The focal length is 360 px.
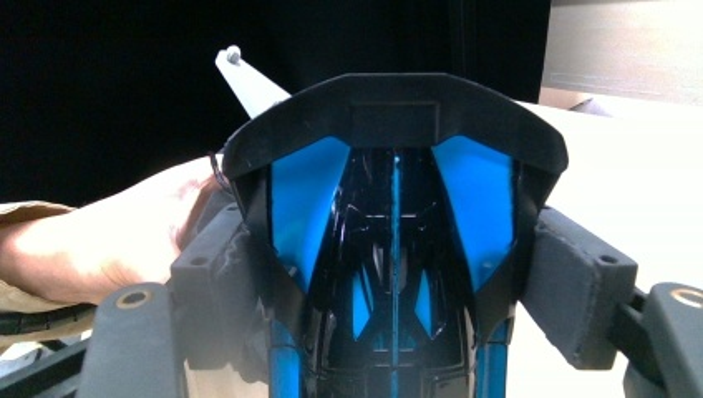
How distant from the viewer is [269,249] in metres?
0.079

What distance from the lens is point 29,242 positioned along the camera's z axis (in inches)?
6.83

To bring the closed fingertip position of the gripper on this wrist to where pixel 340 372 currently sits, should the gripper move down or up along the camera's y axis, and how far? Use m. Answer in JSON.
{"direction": "down", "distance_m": 0.034}

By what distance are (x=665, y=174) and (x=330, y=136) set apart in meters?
0.384

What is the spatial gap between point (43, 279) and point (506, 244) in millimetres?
206

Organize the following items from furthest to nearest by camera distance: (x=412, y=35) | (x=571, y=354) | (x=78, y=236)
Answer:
(x=412, y=35) > (x=78, y=236) > (x=571, y=354)

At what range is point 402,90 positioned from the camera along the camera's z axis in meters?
0.069

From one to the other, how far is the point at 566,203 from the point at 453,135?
306 mm

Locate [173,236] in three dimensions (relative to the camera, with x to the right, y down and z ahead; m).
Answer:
(-0.077, 0.016, 0.155)

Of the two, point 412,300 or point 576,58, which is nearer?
point 412,300

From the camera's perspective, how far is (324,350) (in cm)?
8.3

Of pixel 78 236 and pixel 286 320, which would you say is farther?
pixel 78 236

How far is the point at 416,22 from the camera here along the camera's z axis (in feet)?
4.060

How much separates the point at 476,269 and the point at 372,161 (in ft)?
0.109

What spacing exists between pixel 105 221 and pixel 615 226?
34.7cm

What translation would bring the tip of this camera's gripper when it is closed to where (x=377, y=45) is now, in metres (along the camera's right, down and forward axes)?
(0.070, -0.465, 0.966)

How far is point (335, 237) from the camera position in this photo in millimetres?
79

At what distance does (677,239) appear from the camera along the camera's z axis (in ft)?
0.858

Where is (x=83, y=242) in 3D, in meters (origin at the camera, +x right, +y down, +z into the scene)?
(-0.121, 0.020, 0.162)

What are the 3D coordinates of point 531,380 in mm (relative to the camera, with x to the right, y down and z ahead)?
(101, 102, 201)

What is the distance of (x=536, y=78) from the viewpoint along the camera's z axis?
128.0cm

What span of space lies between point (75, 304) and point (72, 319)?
0.051 ft

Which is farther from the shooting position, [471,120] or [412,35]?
[412,35]

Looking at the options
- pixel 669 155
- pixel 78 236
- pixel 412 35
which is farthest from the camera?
pixel 412 35

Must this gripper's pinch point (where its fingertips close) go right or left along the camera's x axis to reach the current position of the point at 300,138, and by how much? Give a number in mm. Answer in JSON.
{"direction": "left", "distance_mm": 19}

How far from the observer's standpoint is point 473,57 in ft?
4.442

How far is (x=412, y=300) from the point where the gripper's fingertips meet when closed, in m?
0.035
